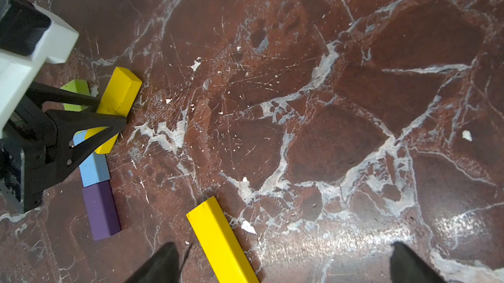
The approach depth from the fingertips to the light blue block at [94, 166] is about 16.8 centimetres.
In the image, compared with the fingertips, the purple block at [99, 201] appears higher.
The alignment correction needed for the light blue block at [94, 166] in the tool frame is 22.4 centimetres to the left and 9.6 centimetres down.
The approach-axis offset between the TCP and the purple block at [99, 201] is 15.0 centimetres.
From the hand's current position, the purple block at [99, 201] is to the left.
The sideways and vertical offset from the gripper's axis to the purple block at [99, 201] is 21.8 centimetres to the left and 13.0 centimetres down.
